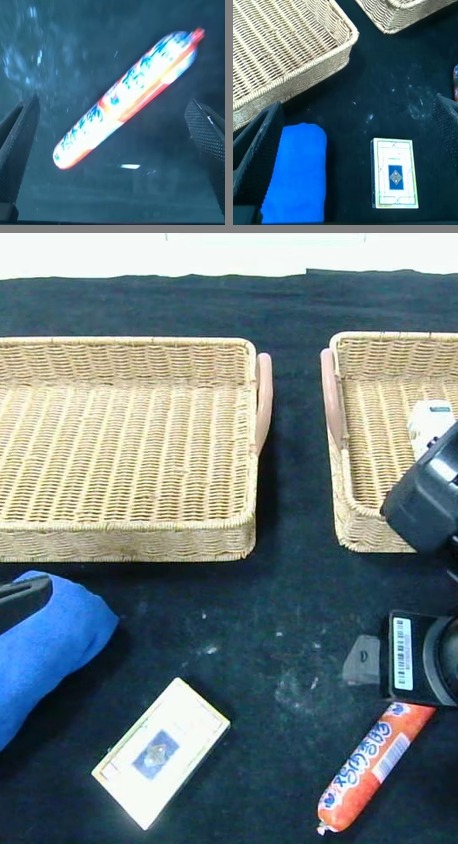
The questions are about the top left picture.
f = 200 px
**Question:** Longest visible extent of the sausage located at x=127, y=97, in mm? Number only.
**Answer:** 171

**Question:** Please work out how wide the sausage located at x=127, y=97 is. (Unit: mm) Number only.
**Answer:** 28

